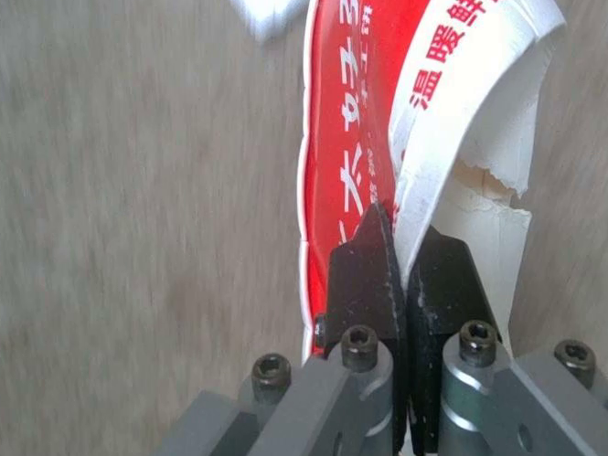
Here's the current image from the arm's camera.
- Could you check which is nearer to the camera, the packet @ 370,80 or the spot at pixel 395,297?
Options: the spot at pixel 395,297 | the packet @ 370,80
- the spot at pixel 395,297
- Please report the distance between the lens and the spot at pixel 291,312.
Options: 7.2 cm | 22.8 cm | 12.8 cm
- 22.8 cm
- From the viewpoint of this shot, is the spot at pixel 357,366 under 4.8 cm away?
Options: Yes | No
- No
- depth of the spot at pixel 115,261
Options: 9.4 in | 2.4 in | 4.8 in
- 9.4 in
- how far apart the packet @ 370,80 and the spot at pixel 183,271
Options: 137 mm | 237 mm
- 137 mm
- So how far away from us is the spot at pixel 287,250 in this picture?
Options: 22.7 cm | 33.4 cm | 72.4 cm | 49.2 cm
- 22.7 cm
